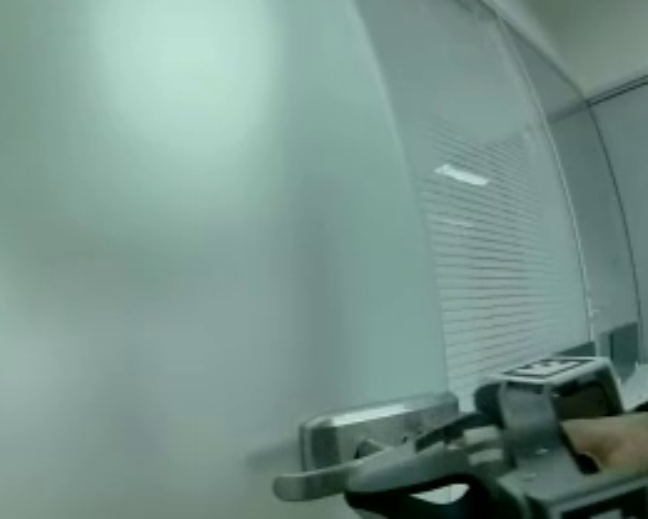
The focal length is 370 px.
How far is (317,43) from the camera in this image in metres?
0.732

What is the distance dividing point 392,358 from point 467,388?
0.241m

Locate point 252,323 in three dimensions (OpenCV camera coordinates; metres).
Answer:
(-0.090, 0.081, 0.489)

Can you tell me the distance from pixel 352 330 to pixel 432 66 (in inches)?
29.67

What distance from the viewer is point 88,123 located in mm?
416

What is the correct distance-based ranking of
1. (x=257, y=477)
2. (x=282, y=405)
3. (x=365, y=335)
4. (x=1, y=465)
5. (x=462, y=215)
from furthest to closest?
(x=462, y=215) > (x=365, y=335) > (x=282, y=405) > (x=257, y=477) > (x=1, y=465)

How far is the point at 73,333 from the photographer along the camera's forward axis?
33.7 centimetres

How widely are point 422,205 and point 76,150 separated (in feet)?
2.008

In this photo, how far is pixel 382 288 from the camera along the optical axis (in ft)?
2.150

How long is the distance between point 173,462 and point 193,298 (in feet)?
0.673

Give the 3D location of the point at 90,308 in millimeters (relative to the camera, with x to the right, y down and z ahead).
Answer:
(-250, 43, 357)

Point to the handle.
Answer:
(342, 470)

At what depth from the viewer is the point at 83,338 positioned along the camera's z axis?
34.2 centimetres

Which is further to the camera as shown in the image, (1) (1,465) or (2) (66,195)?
(2) (66,195)

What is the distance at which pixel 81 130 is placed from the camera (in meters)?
0.407

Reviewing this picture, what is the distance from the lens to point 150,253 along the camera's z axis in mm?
422

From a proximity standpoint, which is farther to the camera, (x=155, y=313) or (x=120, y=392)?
(x=155, y=313)

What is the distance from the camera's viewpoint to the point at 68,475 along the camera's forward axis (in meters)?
0.287
